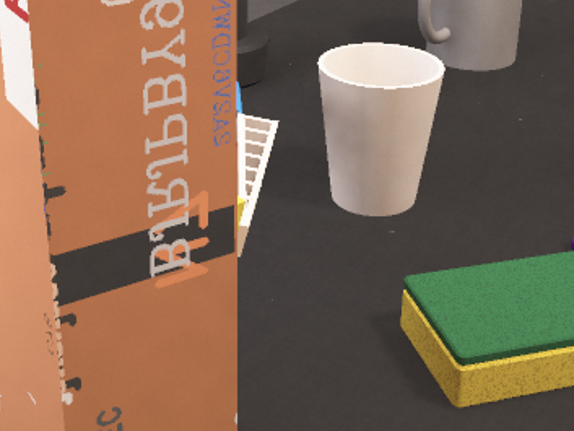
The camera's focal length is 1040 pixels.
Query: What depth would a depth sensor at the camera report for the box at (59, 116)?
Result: The estimated depth of the box at (59, 116) from the camera is 24.8 centimeters.
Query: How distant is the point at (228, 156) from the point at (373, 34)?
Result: The straight-line distance between the point at (373, 34) and the point at (228, 156) is 67.0 centimeters.
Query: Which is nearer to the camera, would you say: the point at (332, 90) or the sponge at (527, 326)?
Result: Out of the point at (332, 90) and the sponge at (527, 326), closest to the camera is the sponge at (527, 326).
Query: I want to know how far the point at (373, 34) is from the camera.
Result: Along the camera's viewing axis, the point at (373, 34) is 92.7 centimeters out.
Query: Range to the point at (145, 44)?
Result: The camera is separated from the point at (145, 44) by 25.2 centimeters.
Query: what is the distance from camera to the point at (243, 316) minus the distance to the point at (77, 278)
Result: Along the optical axis, the point at (243, 316) lies beyond the point at (77, 278) by 27.0 centimeters.
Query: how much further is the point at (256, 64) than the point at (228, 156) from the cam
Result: Compared with the point at (228, 156), the point at (256, 64) is farther from the lens by 52.4 centimeters.
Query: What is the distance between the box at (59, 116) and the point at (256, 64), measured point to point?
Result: In the real scene, the box at (59, 116) and the point at (256, 64) are separated by 56.5 centimeters, point to point.
